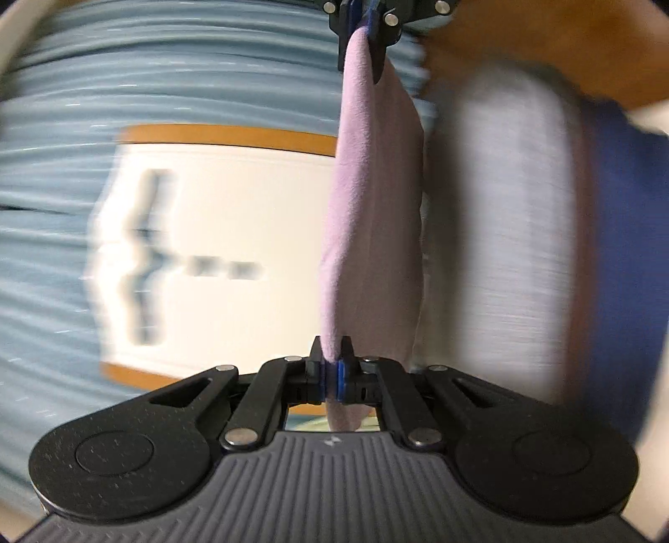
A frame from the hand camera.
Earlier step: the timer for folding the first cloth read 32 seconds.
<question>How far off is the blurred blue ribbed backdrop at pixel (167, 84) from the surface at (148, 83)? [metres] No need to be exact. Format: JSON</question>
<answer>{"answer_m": 0.09}</answer>
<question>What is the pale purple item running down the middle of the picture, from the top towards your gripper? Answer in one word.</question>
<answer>Cloth</answer>
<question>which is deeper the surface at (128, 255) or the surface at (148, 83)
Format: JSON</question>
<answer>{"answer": "surface at (148, 83)"}</answer>
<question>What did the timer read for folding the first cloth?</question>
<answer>32 seconds</answer>
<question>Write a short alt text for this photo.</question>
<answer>A black gripper holds a pale purple cloth in front of a blurred background of blue, white and brown.</answer>
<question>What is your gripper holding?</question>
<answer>A light purple cloth</answer>
